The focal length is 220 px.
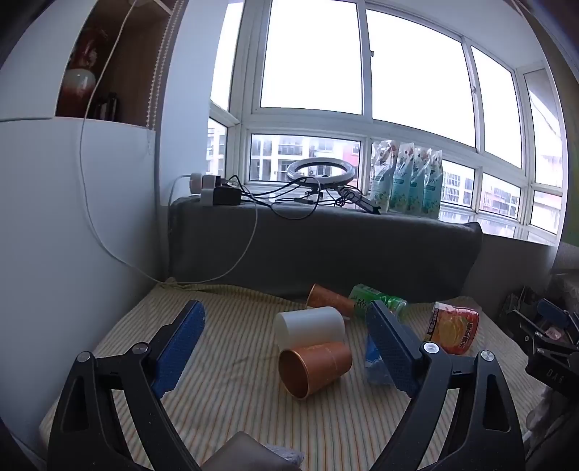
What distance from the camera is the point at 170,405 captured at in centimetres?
19.8

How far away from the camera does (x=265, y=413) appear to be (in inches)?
8.39

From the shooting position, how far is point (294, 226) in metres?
0.475

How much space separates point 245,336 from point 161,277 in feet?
1.092

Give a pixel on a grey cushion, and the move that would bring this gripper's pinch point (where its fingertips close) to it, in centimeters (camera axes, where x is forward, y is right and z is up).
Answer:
(325, 246), offset (35.3, 8.9, 2.4)

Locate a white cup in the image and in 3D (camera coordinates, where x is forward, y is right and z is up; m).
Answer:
[309, 325], at (0.303, 0.035, -0.120)

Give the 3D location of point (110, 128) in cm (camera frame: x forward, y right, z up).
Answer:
(29.7, -34.7, 22.5)

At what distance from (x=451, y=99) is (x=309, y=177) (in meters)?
1.320

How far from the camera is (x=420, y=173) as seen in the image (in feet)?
1.943

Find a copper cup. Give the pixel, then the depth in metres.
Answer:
(314,366), 0.228 metres

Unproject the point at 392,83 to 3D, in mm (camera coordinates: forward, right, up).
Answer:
(996, 654, 968)

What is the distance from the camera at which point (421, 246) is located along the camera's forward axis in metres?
0.471

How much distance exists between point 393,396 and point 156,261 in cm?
59.7

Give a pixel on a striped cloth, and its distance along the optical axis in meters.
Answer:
(224, 409), 0.212 meters

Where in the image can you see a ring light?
[317,170]

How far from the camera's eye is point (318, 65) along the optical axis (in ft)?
3.283

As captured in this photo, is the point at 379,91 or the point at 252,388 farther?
the point at 379,91

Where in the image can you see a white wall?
[72, 236]

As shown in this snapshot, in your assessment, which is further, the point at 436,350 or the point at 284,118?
the point at 284,118

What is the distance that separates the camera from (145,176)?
1.464 ft

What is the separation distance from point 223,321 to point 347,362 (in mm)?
240

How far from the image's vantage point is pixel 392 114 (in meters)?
1.064
